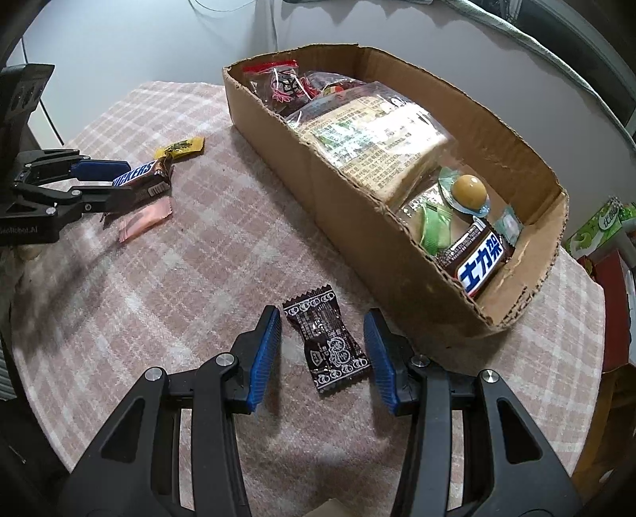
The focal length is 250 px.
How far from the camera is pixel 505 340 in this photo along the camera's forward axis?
12.0cm

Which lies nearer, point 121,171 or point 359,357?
point 359,357

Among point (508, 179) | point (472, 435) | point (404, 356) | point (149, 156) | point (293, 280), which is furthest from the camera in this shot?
point (149, 156)

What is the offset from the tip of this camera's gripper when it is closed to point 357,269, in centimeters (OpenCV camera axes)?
(2.0, -2.6, 0.4)

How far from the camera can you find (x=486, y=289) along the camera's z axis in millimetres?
122

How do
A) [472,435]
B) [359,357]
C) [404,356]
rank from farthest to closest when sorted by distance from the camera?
[359,357], [404,356], [472,435]

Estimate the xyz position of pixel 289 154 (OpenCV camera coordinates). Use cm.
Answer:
(-1.5, -5.1, 12.1)

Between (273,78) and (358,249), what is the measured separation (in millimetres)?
172

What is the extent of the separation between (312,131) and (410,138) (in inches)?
2.60

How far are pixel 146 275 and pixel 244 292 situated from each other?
0.234 feet

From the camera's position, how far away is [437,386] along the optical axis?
0.061 m

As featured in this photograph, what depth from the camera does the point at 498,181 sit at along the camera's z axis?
16.7 centimetres

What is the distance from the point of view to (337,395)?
107 millimetres

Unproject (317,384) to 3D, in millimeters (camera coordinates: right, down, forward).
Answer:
(-1, 62, 103)

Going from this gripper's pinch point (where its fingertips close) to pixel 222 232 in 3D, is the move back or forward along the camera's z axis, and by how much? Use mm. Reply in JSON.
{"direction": "forward", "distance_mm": 20}

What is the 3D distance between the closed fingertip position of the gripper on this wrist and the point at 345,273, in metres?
0.030

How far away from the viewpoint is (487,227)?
0.131 m

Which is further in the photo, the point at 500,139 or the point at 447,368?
the point at 500,139

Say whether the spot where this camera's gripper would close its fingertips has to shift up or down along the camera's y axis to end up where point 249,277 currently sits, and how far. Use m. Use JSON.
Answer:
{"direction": "up", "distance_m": 0.021}

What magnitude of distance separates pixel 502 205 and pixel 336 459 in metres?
0.222

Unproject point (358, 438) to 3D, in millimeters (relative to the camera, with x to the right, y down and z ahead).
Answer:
(20, 93, 95)

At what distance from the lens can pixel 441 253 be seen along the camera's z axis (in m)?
0.124

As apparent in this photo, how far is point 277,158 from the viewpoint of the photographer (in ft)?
0.478

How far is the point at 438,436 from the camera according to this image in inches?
1.68

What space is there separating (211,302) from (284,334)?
0.045 m

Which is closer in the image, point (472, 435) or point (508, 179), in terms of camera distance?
point (472, 435)

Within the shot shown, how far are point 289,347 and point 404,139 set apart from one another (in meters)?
0.146
